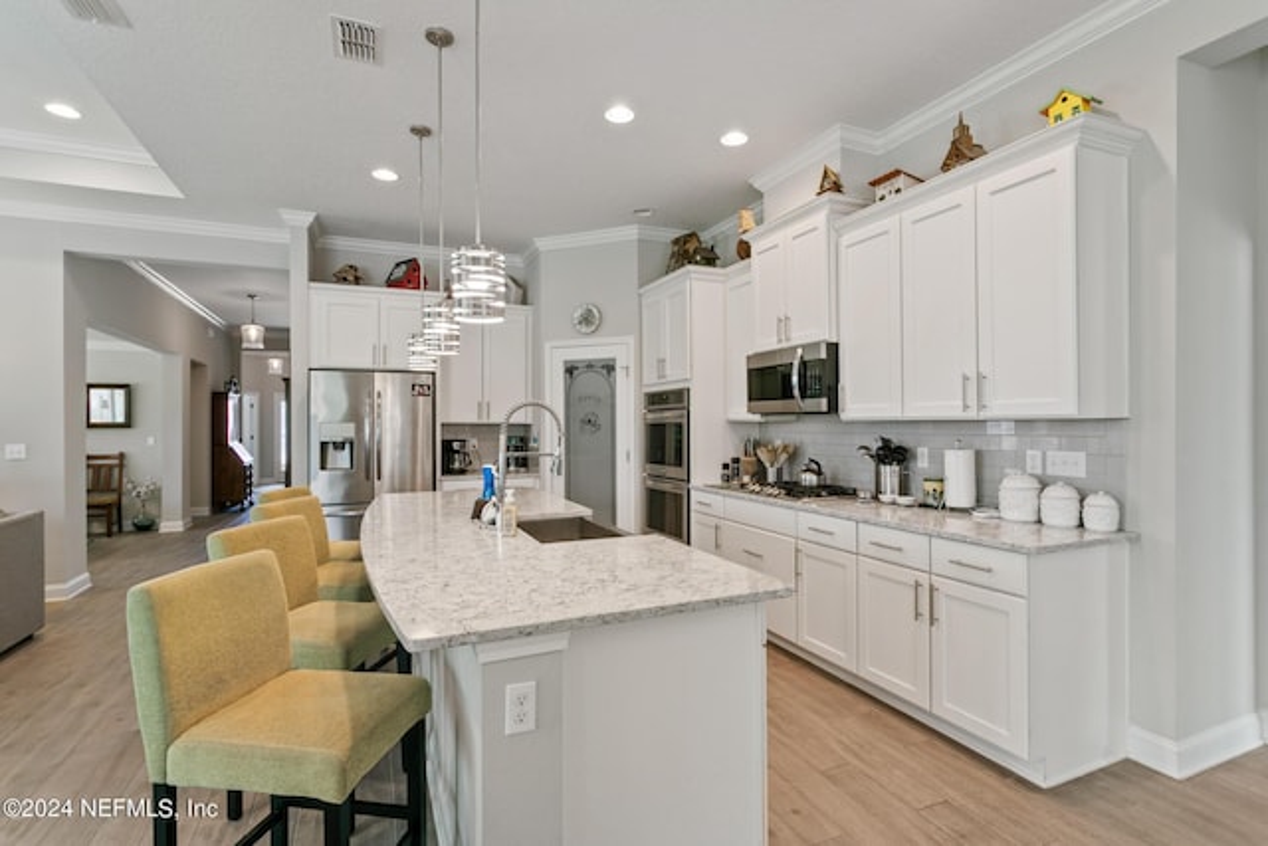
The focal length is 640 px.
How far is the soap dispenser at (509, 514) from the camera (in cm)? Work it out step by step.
Edge pixels: (509, 488), (509, 535)
Actual size ≈ 18.4 cm
Size in the image = 535 - 488 = 47 px
Distance = focal length · actual size / size in the image = 640 · 18.4 / 47 = 250.6 cm
